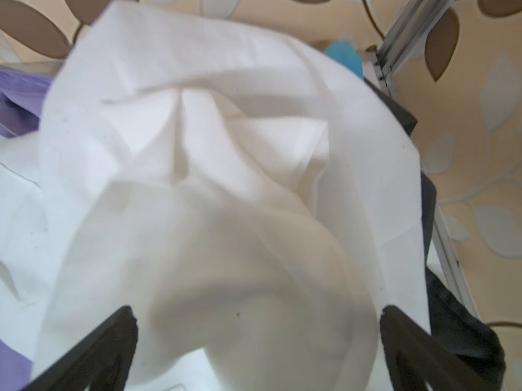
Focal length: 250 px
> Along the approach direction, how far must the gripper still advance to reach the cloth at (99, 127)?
7.6 cm
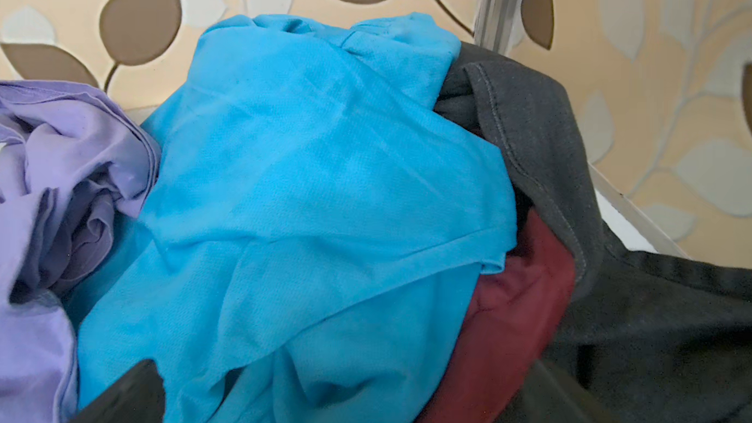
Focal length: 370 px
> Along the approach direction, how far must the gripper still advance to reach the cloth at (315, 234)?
7.9 cm
